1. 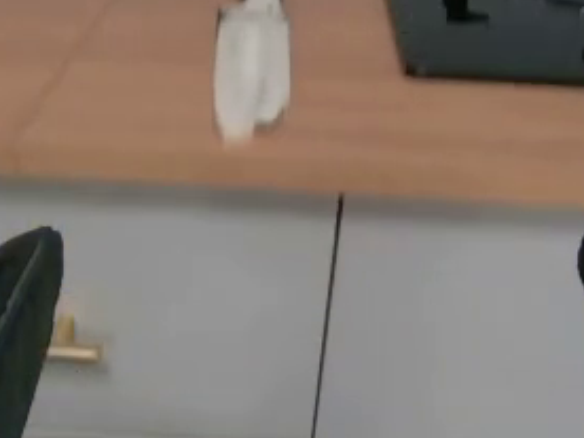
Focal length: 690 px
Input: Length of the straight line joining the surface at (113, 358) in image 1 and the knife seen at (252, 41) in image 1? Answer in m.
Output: roughly 0.234 m
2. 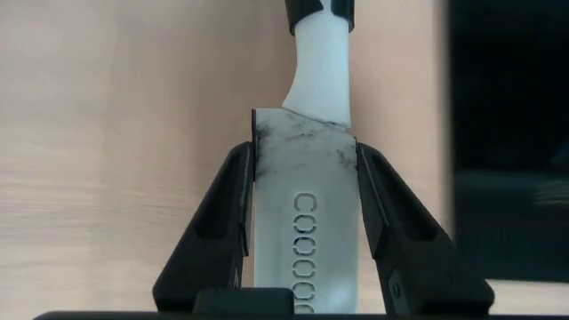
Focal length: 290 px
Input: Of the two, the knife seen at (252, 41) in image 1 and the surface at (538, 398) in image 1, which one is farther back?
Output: the surface at (538, 398) in image 1
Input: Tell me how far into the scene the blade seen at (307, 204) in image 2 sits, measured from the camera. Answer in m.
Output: 0.117 m from the camera.
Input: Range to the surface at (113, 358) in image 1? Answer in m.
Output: Close to 0.475 m.
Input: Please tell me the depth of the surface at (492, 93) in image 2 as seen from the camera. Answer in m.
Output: Its depth is about 0.227 m.
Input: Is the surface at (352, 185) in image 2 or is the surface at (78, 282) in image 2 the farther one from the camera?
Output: I think the surface at (78, 282) in image 2.
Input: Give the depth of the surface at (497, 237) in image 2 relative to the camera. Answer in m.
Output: It's roughly 0.218 m from the lens.
